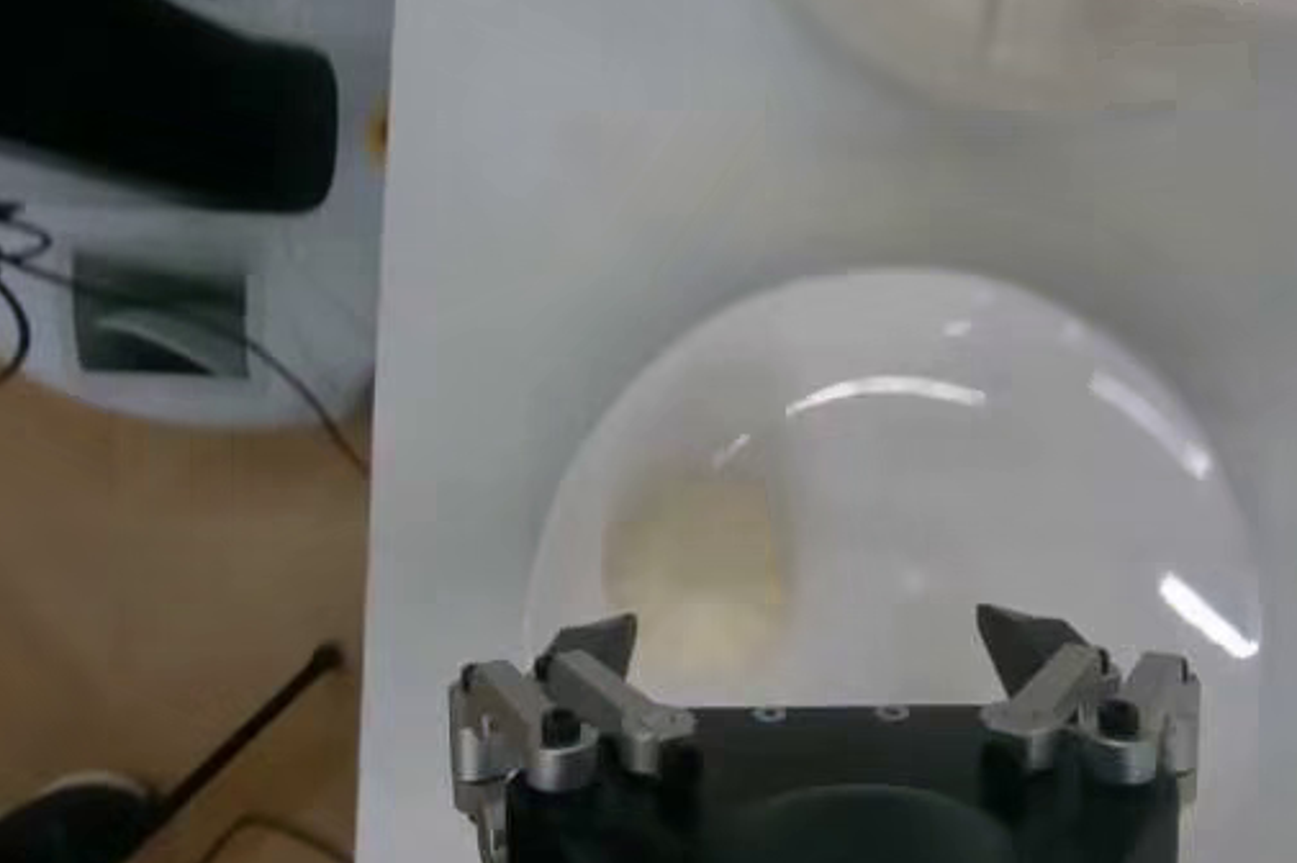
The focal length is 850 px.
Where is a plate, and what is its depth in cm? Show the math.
Location: (1023, 463)
Endpoints: (577, 455), (1249, 546)
Size in pixels = √((1249 - 577)² + (546 - 455)²) = 678 px
Actual size ≈ 28.6 cm
Distance from the camera = focal length · actual size / size in pixels = 850 · 28.6 / 678 = 35.9 cm
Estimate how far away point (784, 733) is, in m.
0.158
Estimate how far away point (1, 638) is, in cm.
103.4
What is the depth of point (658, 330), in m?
0.371
